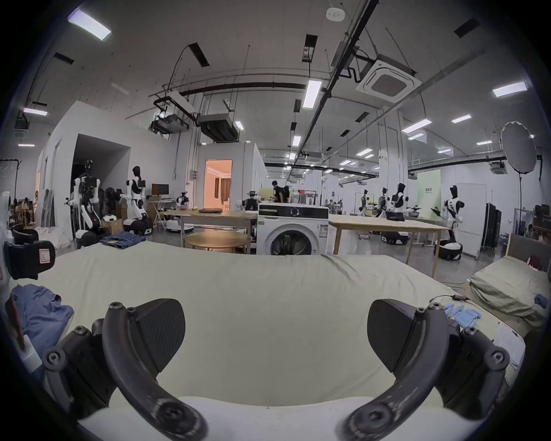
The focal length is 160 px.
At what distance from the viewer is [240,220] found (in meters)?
1.450

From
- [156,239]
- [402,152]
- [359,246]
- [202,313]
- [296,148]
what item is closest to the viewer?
[202,313]

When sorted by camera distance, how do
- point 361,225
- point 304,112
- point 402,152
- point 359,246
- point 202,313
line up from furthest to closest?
point 304,112
point 402,152
point 359,246
point 361,225
point 202,313

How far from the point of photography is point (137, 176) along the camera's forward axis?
8.786 feet

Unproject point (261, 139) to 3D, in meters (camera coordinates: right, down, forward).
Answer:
(-0.754, -4.560, 8.394)

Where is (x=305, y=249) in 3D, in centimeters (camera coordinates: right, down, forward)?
(25.7, 25.0, 136.3)

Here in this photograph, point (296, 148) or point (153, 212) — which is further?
point (296, 148)

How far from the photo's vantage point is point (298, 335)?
12.78 inches

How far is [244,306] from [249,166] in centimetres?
613.5

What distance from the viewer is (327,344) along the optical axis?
290mm

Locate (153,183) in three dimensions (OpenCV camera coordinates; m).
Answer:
(-3.828, -1.156, 4.130)

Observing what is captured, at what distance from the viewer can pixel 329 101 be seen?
17.728 feet

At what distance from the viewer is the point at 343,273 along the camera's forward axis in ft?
2.215

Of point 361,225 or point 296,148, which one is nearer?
point 361,225

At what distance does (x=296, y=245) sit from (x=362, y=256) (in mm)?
582

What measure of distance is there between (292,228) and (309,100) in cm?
369.2

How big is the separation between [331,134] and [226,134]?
591.2 cm

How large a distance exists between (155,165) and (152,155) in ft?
1.193

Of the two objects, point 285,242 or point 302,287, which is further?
point 285,242

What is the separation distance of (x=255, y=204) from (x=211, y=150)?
4.627 m

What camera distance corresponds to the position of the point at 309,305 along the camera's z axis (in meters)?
0.447

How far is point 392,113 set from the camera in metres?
4.688

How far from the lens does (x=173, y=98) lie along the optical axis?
2.766 m
